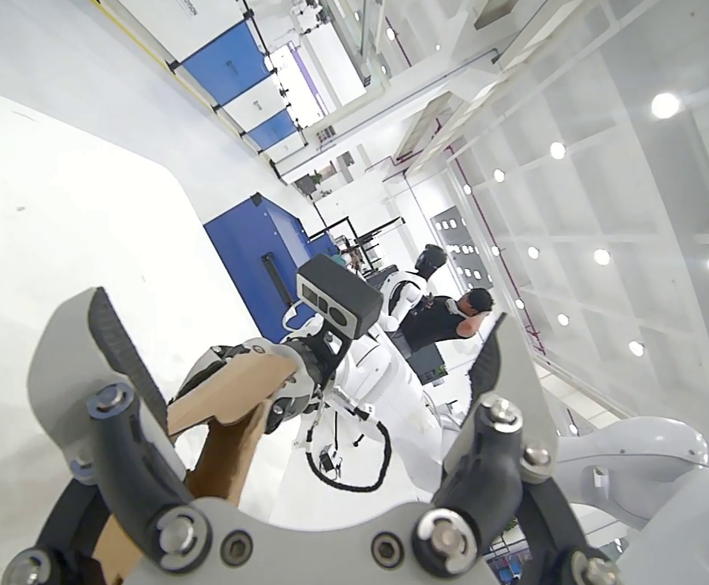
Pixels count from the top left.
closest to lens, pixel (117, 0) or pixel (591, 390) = pixel (117, 0)
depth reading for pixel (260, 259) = 79 centimeters
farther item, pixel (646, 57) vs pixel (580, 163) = pixel (580, 163)
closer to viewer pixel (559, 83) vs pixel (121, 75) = pixel (121, 75)
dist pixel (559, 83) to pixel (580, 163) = 111 centimeters
